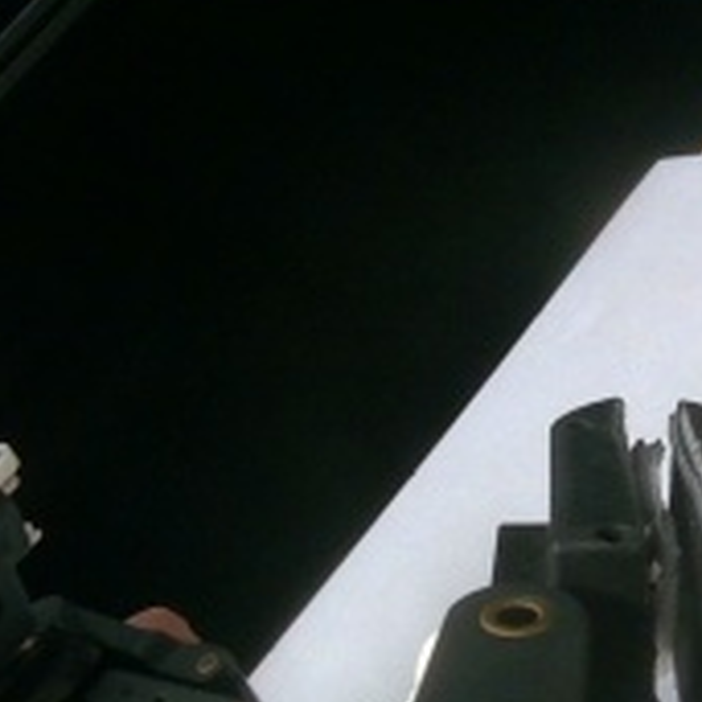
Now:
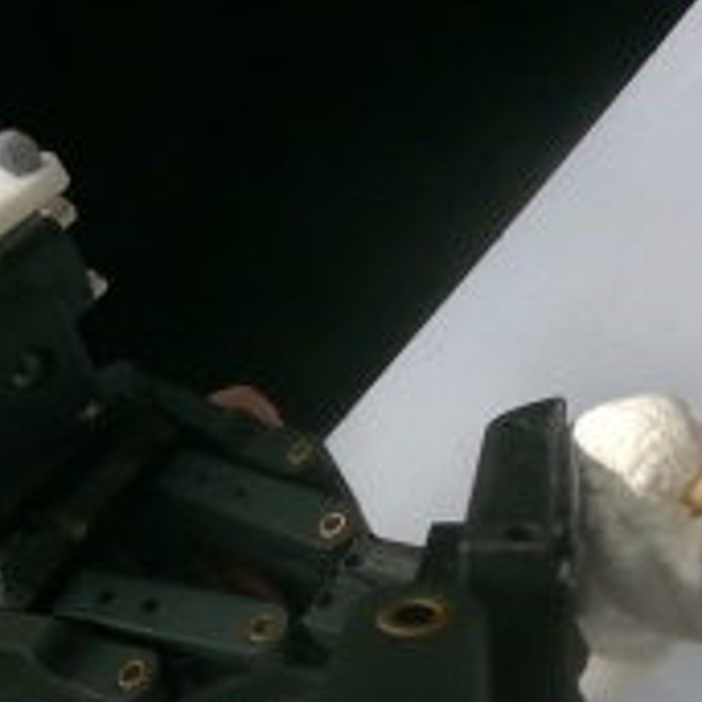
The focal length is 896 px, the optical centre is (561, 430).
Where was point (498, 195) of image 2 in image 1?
[409, 426]
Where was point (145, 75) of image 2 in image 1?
[69, 343]
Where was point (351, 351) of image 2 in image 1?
[271, 587]
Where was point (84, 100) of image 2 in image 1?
[7, 369]
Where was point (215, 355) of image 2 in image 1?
[132, 603]
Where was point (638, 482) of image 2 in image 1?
hidden
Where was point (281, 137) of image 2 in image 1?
[199, 389]
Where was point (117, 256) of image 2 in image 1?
[33, 513]
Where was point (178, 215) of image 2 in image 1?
[97, 469]
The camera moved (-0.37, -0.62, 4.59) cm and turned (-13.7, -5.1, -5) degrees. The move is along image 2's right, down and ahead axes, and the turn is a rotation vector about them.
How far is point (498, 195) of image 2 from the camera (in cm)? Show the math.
In image 1: (409, 426)
Lens distortion: small
Without the rotation = (409, 426) rotated by (13.7, 5.1, 5) degrees = (497, 199)
Shift in y = 199 - 195 = 4 px, too small to triangulate
Depth ~ 105.6 cm
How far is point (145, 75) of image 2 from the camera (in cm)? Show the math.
In image 1: (69, 343)
Lens distortion: small
Without the rotation = (69, 343) rotated by (13.7, 5.1, 5) degrees = (162, 85)
Shift in x = 162 - 145 = 17 px
Pixels from centre = 162 - 561 = -399 px
Depth = (focal length * move right - pixels from centre * move ahead) / shift = (896 * (-0.37) - (-399) * 4.59) / 17 = (-331.52 - (-1831.41)) / 17 = 1499.89 / 17 = 88.2 cm
